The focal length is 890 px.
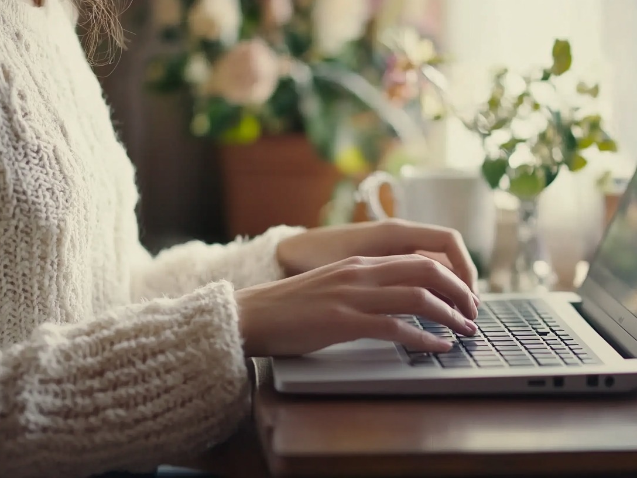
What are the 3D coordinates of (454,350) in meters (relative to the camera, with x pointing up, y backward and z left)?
(-0.09, -0.67, -0.10)

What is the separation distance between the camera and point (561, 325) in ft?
2.55

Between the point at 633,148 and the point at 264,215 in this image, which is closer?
the point at 633,148

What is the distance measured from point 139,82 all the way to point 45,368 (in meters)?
1.58

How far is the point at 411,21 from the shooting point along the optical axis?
1663 millimetres

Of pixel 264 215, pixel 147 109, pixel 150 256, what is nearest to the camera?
pixel 150 256

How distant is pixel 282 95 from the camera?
175cm

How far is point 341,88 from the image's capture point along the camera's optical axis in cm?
175

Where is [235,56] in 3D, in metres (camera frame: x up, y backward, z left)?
(0.33, -1.60, 0.15)

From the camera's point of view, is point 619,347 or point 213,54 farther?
point 213,54

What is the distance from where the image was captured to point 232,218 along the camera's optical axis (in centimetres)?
186

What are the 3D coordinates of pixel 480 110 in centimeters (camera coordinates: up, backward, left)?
(16, -109, -20)

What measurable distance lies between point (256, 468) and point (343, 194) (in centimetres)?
102

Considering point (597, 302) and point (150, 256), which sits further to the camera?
point (150, 256)

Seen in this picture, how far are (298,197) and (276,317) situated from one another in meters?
1.13

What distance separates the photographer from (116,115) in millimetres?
2121

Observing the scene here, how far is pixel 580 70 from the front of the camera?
1.29 meters

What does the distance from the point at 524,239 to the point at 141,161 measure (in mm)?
1273

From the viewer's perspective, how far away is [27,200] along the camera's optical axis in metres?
0.71

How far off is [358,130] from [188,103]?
43 cm

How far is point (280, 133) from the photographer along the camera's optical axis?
1797 millimetres

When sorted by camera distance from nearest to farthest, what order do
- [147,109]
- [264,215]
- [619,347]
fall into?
1. [619,347]
2. [264,215]
3. [147,109]

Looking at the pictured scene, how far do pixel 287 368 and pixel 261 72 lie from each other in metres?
1.05
